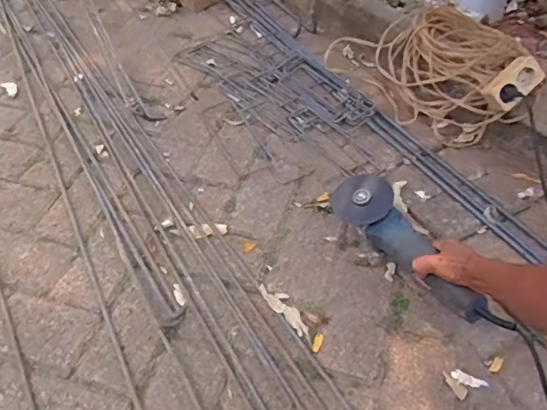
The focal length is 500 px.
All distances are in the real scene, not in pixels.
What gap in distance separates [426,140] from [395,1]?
558 mm

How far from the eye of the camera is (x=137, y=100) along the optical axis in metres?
1.102

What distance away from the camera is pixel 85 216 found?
900mm

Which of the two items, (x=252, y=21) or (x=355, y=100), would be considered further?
(x=252, y=21)

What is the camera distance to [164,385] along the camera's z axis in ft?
2.266

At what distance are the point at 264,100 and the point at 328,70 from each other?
0.540 feet

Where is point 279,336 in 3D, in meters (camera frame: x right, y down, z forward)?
(0.008, 0.196, 0.744)

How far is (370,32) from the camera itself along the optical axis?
1.260 meters

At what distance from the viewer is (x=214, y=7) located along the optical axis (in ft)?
4.748

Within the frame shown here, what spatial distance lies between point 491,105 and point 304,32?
566mm

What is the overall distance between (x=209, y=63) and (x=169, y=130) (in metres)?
0.271

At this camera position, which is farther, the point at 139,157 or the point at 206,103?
the point at 206,103

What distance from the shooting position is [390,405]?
0.674m

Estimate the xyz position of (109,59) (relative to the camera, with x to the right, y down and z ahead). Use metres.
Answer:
(-0.398, -0.353, 1.213)

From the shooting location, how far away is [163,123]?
1081 millimetres

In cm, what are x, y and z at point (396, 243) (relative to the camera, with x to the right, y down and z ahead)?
(20.0, 6.2, 81.5)

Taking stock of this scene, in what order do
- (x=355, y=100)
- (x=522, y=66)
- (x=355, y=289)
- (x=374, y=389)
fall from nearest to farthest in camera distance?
(x=374, y=389), (x=355, y=289), (x=522, y=66), (x=355, y=100)

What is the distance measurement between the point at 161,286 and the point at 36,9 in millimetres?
1033

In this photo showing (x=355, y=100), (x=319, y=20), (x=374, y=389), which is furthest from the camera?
(x=319, y=20)

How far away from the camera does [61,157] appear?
998 millimetres

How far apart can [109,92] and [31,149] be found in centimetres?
23.0

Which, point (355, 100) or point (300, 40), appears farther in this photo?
point (300, 40)

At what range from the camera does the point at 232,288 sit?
2.637 feet
